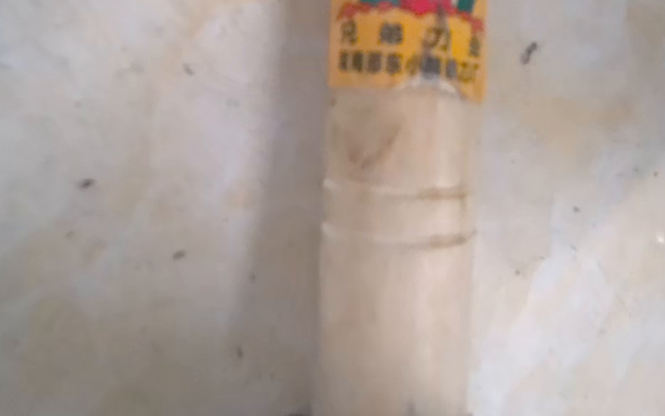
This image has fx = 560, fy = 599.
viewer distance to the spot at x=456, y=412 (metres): 0.083
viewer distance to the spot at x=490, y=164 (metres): 0.101
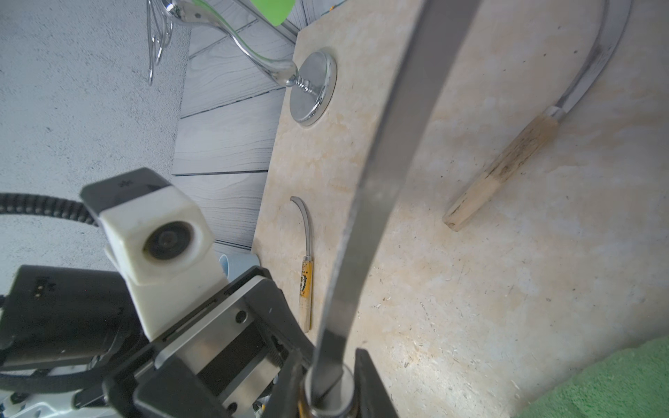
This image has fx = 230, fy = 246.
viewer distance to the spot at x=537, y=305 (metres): 0.216
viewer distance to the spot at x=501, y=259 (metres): 0.240
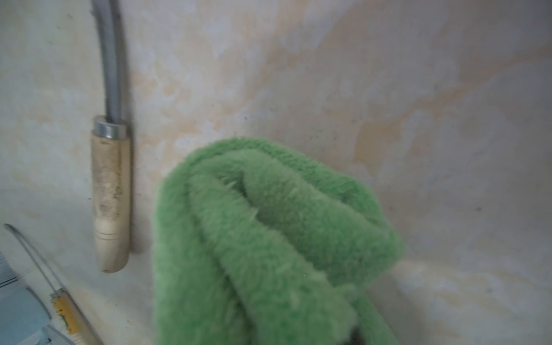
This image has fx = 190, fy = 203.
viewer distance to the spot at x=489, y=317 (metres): 0.084
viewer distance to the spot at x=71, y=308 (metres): 0.327
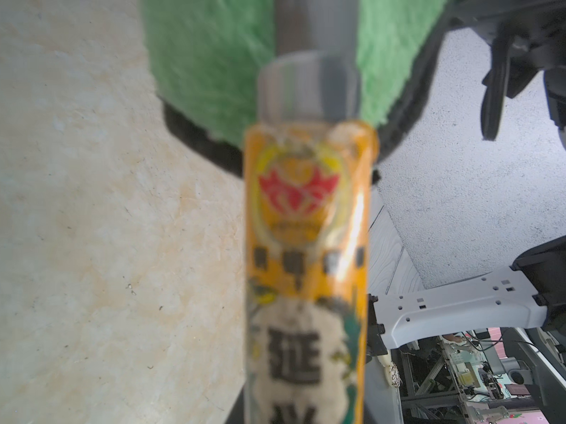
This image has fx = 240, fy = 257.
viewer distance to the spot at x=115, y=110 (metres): 0.305
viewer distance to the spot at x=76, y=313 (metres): 0.192
